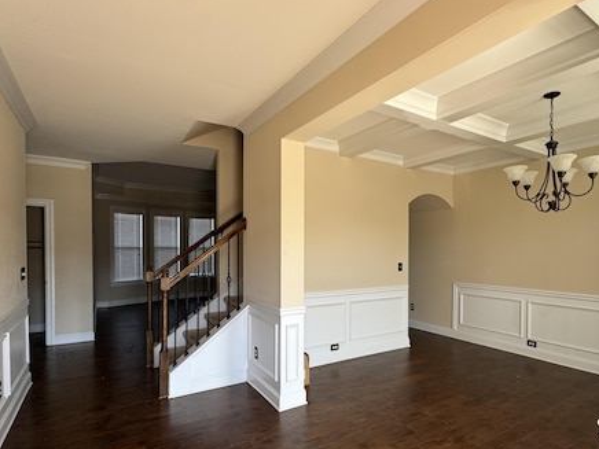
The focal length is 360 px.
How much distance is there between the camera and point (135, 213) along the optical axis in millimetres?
9379

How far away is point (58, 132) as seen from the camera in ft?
14.5

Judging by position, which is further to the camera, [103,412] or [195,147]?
[195,147]

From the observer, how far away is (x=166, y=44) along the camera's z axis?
8.16 feet

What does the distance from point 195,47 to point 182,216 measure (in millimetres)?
7852

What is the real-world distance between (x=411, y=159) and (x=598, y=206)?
2.27 meters

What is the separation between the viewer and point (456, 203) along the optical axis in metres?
5.46

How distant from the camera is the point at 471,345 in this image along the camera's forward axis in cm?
491

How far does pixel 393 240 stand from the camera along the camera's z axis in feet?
16.2

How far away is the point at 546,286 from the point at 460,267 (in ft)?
4.27

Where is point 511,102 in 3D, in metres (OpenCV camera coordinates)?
(1.84, -1.04, 2.98)

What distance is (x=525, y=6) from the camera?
1.37 metres

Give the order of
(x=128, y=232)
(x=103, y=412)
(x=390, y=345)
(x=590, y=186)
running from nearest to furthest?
1. (x=103, y=412)
2. (x=590, y=186)
3. (x=390, y=345)
4. (x=128, y=232)

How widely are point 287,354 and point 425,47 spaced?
256cm

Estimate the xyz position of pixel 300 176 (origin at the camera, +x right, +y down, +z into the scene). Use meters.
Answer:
(0.04, -0.41, 3.27)

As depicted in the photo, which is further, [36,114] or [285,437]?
[36,114]

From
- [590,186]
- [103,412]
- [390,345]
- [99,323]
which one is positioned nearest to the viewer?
[103,412]

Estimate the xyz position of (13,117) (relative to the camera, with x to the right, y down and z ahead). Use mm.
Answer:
(-2455, -902, 3556)

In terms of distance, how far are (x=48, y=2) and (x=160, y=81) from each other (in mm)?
900

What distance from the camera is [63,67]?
2901 mm

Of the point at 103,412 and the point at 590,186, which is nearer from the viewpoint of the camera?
the point at 103,412

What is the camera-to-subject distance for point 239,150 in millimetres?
4821

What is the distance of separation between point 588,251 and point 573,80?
2308 mm
